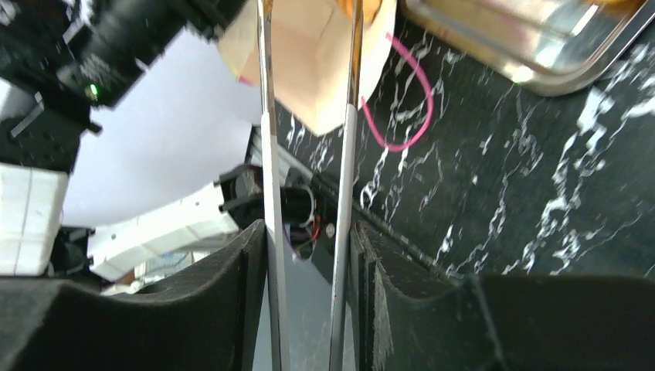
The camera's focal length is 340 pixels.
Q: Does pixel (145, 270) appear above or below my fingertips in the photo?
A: Pixel (145, 270) appears below the fingertips in the photo.
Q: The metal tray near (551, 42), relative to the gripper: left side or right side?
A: Easy: right.
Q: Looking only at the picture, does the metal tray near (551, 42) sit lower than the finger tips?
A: Nope.
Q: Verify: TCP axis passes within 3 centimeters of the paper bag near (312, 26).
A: Nope
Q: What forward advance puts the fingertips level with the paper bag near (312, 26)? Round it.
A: 37 centimeters ahead.
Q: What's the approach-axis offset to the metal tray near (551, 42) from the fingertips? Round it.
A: About 18 centimeters, forward only.
